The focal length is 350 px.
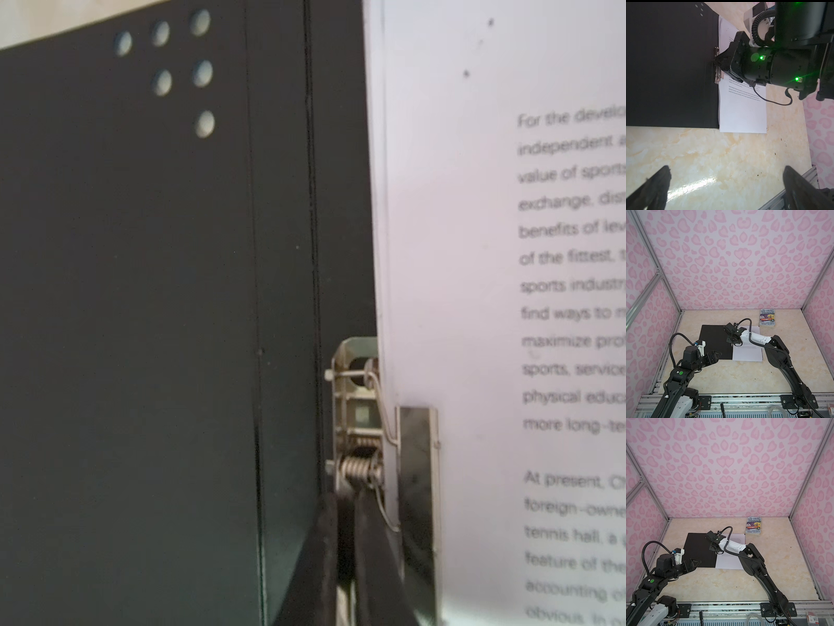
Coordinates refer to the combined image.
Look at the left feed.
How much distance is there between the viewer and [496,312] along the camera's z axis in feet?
0.281

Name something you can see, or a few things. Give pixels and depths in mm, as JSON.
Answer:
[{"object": "metal spine clip", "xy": [357, 423], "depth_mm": 98}]

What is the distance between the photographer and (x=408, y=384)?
0.300ft

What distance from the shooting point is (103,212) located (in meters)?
0.125

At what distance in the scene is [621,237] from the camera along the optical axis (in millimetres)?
76

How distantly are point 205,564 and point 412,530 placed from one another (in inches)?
2.69

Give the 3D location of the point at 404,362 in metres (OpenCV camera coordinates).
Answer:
(0.025, 0.012, 0.092)

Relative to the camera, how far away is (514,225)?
0.084 meters

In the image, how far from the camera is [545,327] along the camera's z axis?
82 millimetres

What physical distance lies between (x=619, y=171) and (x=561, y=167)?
0.012 meters

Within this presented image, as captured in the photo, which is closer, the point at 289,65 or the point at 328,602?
the point at 328,602

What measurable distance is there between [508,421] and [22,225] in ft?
0.558

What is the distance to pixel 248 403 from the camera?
110mm

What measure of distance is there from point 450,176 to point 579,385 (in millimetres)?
58

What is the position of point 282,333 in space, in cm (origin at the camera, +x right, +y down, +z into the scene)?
(-0.9, 0.6, 10.7)

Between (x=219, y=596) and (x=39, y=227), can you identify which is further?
(x=39, y=227)

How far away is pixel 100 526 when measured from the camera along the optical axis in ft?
0.417

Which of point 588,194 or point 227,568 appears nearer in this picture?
point 588,194
